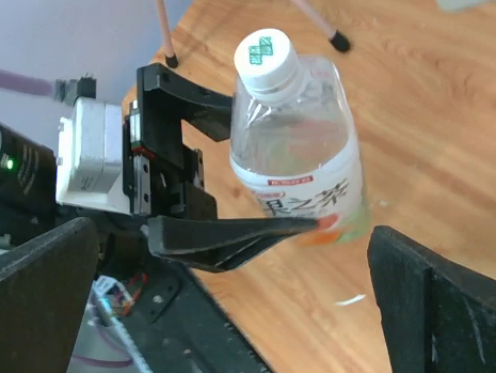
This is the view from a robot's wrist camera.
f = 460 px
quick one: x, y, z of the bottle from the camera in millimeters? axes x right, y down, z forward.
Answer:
(25, -11, 247)
